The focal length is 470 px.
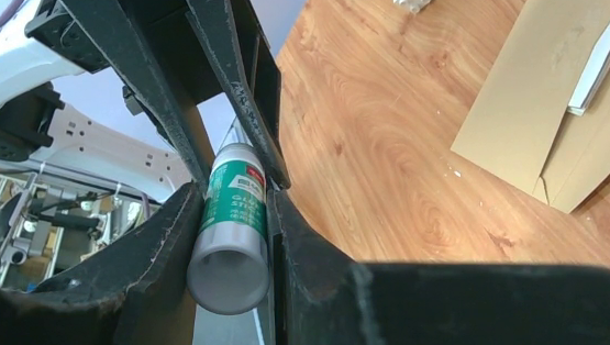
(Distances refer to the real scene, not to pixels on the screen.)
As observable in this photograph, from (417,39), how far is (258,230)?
0.448 meters

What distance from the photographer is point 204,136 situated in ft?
0.656

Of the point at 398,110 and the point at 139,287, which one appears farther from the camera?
the point at 398,110

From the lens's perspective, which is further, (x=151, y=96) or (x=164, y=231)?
(x=151, y=96)

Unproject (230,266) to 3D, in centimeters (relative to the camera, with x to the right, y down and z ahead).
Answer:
(-1.8, 2.2, 11.1)

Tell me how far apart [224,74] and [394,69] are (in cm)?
39.6

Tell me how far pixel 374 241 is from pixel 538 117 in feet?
0.644

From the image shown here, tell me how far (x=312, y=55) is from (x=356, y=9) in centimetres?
11.3

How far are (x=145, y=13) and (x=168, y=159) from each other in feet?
1.416

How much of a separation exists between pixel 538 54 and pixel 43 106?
1.588ft

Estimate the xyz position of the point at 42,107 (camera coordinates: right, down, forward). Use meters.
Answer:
(-0.292, -0.072, 0.490)

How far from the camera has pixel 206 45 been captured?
0.176 meters

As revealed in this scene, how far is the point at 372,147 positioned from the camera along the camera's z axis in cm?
53.7

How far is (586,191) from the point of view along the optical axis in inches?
12.61

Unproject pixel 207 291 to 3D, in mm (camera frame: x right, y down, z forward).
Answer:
(-23, 28, 112)

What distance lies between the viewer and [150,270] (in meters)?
0.082

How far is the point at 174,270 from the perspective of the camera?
9.7cm

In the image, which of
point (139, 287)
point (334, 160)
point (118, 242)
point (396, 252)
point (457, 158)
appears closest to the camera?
point (139, 287)

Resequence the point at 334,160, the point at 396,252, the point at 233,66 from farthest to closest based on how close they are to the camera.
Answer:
1. the point at 334,160
2. the point at 396,252
3. the point at 233,66

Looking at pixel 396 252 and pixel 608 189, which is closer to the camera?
pixel 608 189

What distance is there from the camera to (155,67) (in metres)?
0.176

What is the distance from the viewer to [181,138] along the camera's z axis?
6.96 inches

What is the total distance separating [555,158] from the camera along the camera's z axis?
1.137ft
